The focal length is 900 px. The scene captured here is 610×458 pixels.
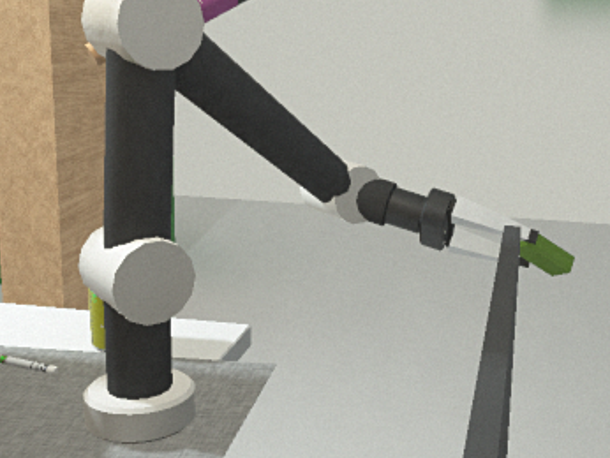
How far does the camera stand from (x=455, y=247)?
120.9 cm

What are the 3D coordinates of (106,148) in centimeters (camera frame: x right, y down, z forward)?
(-17.4, -7.2, 82.1)

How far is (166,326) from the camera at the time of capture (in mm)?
866

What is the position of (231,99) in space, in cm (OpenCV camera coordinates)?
(-7.2, -13.0, 90.9)

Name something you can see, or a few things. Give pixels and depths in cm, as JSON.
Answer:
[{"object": "block", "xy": [547, 256], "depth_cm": 113.1}]

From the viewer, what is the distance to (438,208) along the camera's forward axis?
1.139 m

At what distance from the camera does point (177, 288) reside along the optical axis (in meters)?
0.842

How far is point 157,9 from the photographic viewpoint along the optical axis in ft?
2.532

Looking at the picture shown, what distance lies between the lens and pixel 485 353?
2.215 feet

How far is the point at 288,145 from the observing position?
102.3 centimetres

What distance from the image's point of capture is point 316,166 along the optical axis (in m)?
1.089
